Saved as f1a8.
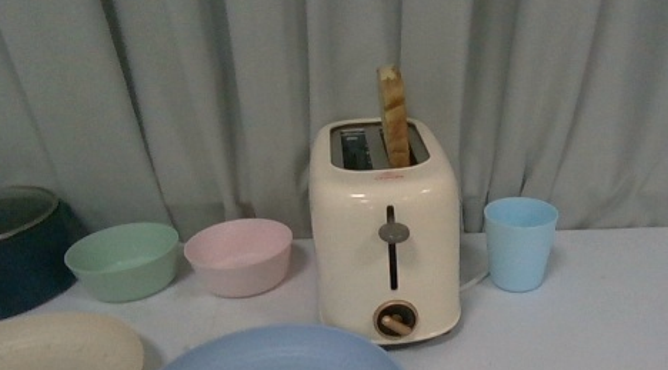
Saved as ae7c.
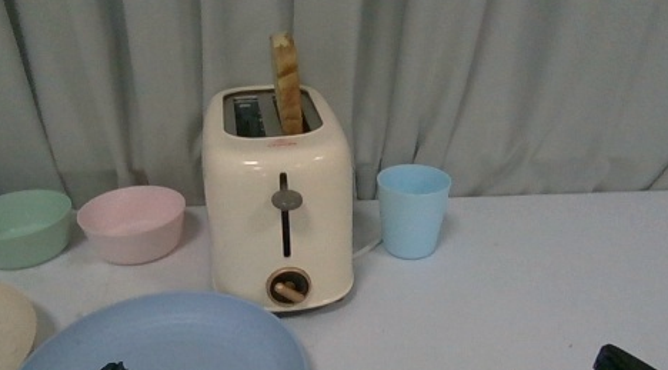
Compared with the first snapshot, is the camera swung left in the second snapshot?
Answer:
No
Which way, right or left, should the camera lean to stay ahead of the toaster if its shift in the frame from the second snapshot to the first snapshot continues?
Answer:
Right
